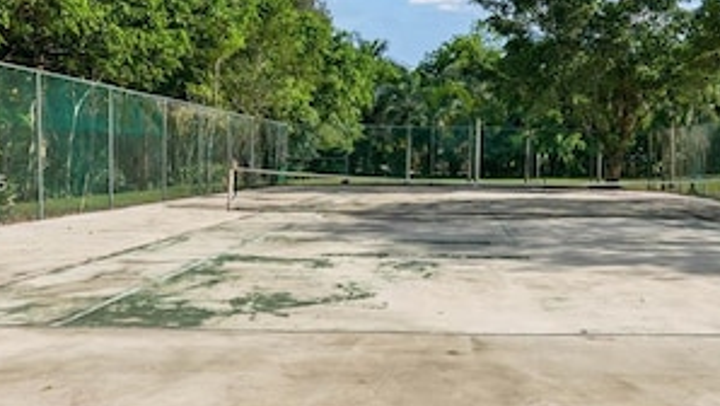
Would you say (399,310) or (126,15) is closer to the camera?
(399,310)

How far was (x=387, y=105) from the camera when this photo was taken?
4776 centimetres

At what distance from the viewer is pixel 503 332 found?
5758 millimetres

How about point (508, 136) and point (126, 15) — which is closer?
point (126, 15)

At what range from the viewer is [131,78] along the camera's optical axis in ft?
73.2

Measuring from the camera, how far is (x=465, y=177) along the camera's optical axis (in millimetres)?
34661

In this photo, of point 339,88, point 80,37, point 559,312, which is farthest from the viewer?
point 339,88

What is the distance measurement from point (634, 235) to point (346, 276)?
6.21 meters

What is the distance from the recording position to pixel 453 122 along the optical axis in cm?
4500

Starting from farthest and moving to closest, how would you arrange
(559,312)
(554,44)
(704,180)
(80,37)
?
(554,44), (704,180), (80,37), (559,312)

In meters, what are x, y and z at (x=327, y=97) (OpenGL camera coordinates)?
(-1.44, 5.01, -39.60)

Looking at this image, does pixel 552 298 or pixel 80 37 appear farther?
pixel 80 37

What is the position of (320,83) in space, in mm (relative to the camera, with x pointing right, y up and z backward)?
(-1692, 5427, -37699)

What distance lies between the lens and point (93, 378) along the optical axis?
4.75 m

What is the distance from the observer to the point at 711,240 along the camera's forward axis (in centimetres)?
1191

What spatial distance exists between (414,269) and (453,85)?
38338 mm

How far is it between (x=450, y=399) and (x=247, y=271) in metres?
4.84

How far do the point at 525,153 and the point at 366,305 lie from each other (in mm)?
28306

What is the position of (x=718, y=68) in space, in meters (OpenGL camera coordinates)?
(11.93, 4.47, -25.98)

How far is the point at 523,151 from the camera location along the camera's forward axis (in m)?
34.5

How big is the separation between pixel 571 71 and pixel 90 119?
774 inches

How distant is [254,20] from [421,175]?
10.2m

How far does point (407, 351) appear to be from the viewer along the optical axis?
521 centimetres
